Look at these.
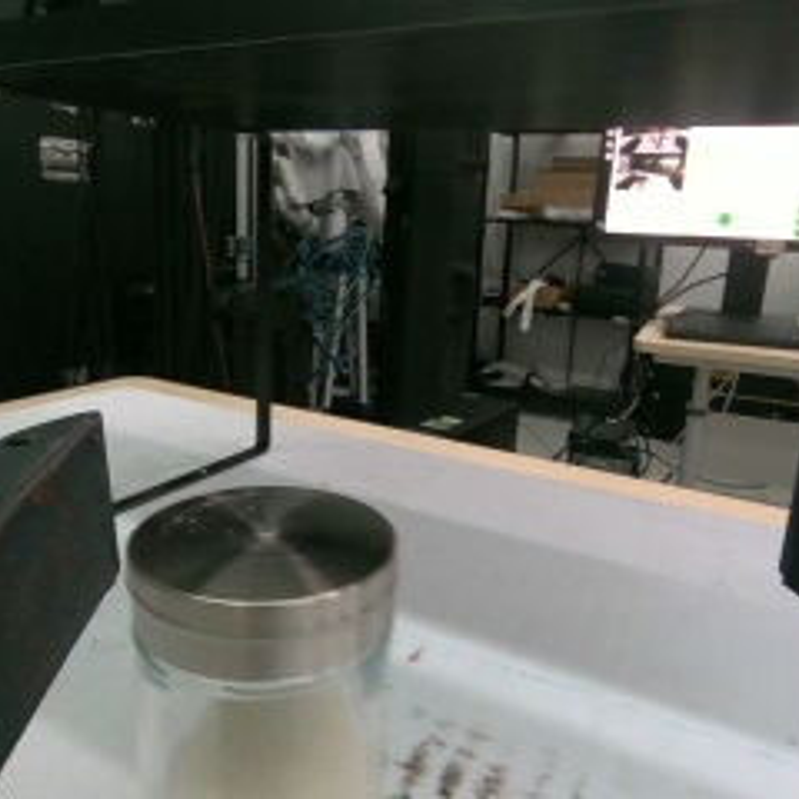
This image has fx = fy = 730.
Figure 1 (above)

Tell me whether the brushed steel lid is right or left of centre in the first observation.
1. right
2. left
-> 2. left
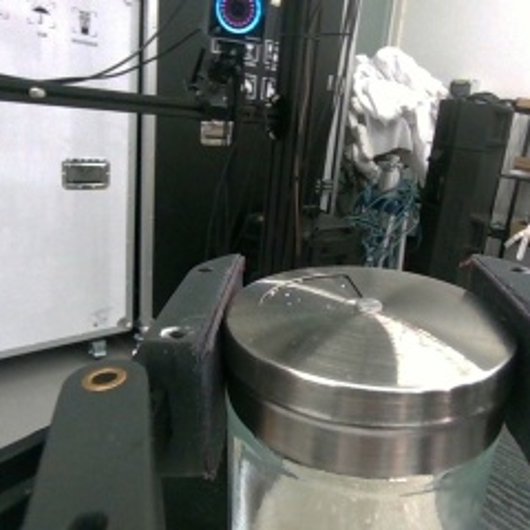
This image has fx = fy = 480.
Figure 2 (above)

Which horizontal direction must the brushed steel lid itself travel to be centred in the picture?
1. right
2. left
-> 2. left
